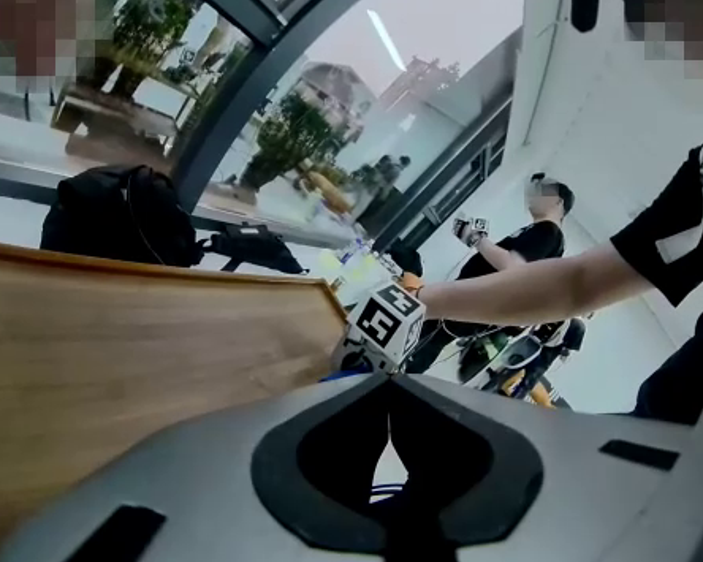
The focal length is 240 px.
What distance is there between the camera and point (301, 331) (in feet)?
1.41

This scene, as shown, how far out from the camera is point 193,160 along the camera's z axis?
0.57 m

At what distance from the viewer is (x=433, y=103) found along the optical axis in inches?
44.84

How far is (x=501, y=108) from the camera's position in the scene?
143.2cm

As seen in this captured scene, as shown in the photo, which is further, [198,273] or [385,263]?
[385,263]

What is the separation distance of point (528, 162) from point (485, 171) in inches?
27.04

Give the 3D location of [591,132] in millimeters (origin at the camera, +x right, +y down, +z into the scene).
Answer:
(2315, -1437, 1380)

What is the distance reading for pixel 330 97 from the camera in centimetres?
79.4

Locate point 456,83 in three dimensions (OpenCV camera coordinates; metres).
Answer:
(0.597, -1.178, 1.060)

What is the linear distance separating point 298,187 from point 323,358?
0.96 meters

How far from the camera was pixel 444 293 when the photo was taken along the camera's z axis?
343 mm

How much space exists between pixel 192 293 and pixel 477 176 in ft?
8.71

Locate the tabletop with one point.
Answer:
(78,349)

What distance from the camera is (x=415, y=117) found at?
3.870ft

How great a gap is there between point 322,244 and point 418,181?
1025mm

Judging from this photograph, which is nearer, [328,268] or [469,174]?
[328,268]

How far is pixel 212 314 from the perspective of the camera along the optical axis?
1.057ft

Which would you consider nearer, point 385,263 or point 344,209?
point 344,209
